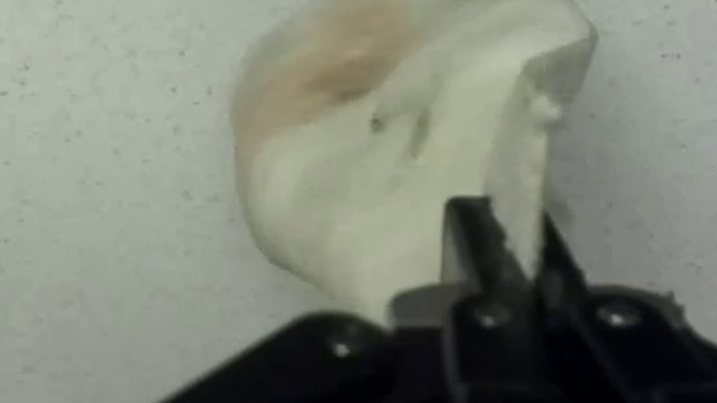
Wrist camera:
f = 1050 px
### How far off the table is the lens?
Around 19.0 inches.

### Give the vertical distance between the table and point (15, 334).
Around 0.0 inches.

